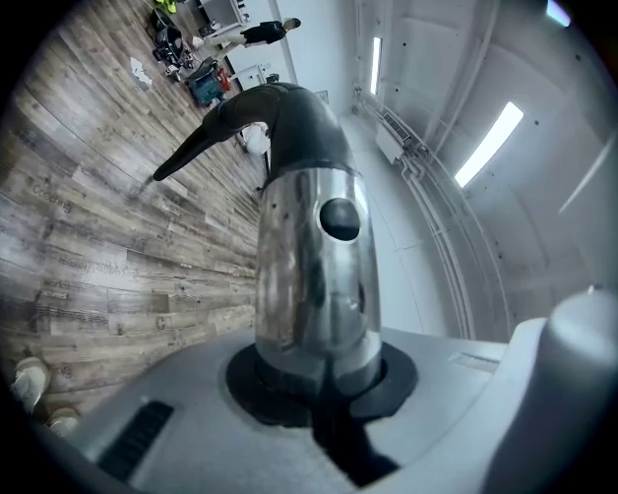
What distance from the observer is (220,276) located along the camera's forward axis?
43.96 inches

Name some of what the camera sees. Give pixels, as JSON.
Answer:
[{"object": "chrome wand tube", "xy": [314, 281]}]

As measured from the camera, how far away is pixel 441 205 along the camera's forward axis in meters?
2.173

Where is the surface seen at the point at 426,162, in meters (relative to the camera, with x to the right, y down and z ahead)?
(2.236, -1.610, 2.157)

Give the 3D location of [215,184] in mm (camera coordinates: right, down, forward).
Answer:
(-957, -632, 1312)

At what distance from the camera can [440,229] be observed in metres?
1.860

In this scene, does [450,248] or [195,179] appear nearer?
[195,179]

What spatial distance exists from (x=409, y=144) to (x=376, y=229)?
1.849m

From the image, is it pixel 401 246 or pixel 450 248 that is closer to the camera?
pixel 450 248

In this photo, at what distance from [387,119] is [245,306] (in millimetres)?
4004

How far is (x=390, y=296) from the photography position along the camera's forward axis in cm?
224.9

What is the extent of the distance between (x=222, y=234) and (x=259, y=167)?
236.5 cm

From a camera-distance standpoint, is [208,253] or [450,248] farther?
[450,248]

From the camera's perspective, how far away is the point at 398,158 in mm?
2457

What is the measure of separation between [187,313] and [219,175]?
1.414 meters

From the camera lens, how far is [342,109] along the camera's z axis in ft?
11.443

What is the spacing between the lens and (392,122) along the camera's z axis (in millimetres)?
2210

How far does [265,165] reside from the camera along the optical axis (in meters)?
3.499
